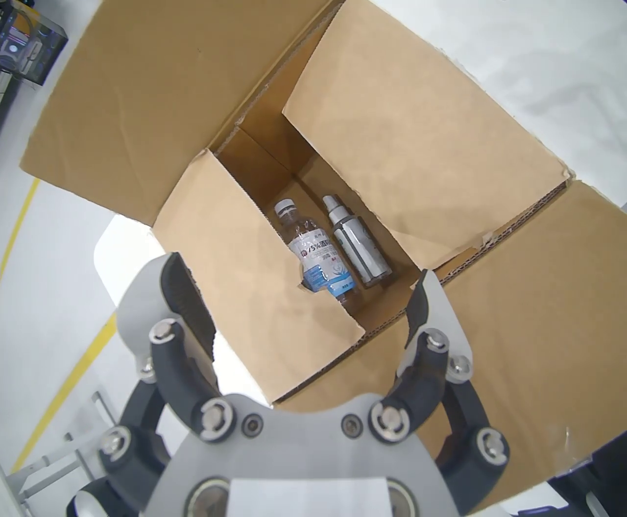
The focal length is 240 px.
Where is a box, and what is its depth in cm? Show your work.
Location: (382, 124)
Opposite edges: (239, 356), (478, 87)
Size in the image = sqrt((478 - 239)**2 + (356 - 87)**2) = 360 px
Real size ~ 30.3 cm
Depth = focal length * real size / size in the image = 240 * 30.3 / 360 = 20.2 cm
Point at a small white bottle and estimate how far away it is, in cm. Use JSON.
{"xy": [351, 234], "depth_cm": 31.0}
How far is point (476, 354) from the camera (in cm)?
16.0
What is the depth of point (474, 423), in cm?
7.0
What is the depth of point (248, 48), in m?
0.183
